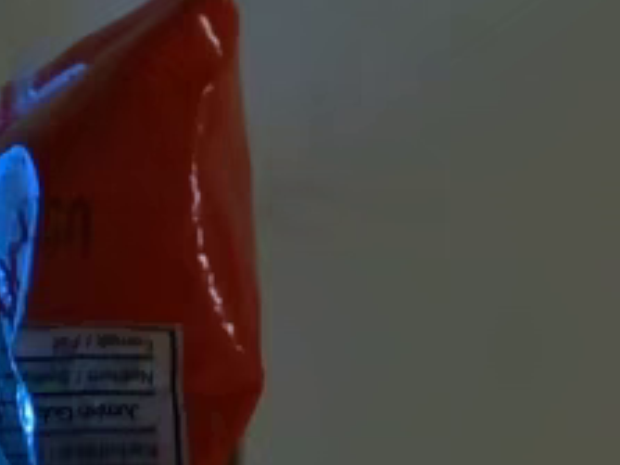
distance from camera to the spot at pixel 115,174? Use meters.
0.078 meters
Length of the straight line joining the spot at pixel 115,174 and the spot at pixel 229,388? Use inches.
0.8 inches
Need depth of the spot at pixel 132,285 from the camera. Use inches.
3.0 inches
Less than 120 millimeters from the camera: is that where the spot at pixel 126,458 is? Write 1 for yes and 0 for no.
1
